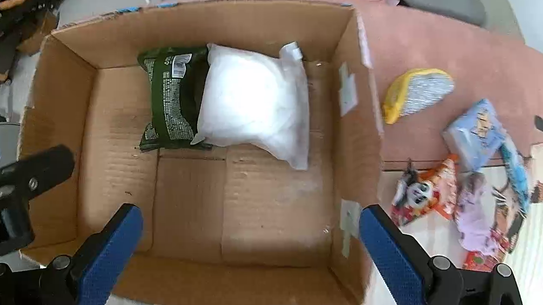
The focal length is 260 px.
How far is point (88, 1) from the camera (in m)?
1.264
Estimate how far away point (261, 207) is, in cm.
27.2
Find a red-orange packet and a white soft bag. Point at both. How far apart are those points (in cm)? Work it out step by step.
Red-orange packet: pixel (426, 195), depth ≈ 23.1 cm
White soft bag: pixel (256, 107), depth ≈ 23.1 cm
Offset in the image plane ≈ 20.8 cm
Depth offset = 23.1 − 23.1 = 0.0 cm
Total distance = √(offset in the image plane² + depth offset²) = √(20.8² + 0.0²) = 20.8 cm
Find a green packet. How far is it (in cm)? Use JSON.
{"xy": [169, 97], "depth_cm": 24.9}
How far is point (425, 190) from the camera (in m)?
0.231
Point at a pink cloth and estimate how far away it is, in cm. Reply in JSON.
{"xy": [442, 47], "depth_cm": 29.6}
